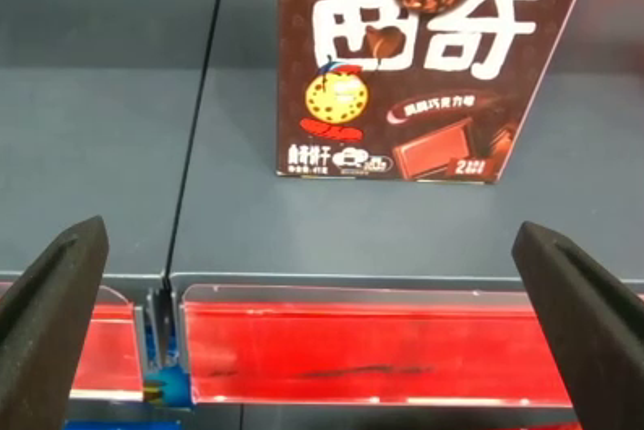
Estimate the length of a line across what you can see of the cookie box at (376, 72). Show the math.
Actual size ≈ 10.8 cm
Endpoints: (276, 72), (544, 72)
Size in the image = 544 - 276 = 268 px
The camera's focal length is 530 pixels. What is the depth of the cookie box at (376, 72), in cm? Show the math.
Depth = focal length · actual size / size in the image = 530 · 10.8 / 268 = 21.4 cm
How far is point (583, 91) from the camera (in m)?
0.288
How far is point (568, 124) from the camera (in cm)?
27.2
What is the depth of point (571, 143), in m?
0.263
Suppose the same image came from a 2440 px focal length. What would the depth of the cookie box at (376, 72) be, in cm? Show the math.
Depth = focal length · actual size / size in the image = 2440 · 10.8 / 268 = 98.3 cm
